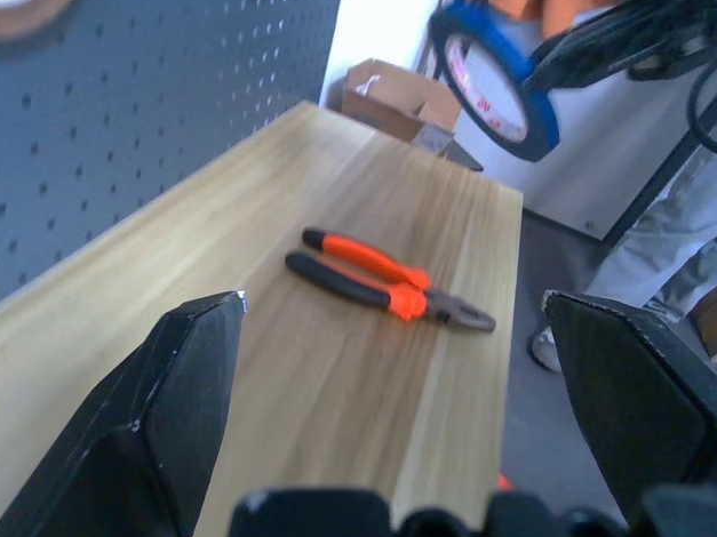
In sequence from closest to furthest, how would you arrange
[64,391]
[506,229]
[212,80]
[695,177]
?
[64,391], [212,80], [506,229], [695,177]

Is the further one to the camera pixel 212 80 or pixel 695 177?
pixel 695 177

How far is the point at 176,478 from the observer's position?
2.64 inches

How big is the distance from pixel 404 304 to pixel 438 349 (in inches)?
1.53

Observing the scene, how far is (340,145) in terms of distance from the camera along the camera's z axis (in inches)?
19.54

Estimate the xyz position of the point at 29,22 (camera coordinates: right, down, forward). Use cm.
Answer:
(-13.4, -10.1, 18.1)

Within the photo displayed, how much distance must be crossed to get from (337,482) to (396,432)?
1.82 inches

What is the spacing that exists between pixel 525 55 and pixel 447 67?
0.06m

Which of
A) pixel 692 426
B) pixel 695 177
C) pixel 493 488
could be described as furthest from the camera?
pixel 695 177

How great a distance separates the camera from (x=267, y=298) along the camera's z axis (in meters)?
0.30

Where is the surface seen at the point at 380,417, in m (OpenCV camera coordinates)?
(0.013, 0.086, 0.260)

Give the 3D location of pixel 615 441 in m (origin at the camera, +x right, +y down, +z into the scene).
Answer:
(0.045, 0.030, 0.078)

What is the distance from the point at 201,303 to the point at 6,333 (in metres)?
0.21

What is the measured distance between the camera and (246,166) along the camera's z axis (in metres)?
0.41

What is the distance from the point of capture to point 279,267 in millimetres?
328

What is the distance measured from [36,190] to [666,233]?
1.35 metres

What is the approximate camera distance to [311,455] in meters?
0.23

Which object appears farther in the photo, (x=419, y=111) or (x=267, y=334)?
(x=419, y=111)

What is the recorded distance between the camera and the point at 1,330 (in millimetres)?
234

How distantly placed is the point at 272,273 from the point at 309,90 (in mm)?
325

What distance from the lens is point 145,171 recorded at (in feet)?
1.04

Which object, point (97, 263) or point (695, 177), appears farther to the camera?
point (695, 177)

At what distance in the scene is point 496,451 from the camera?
0.27 meters
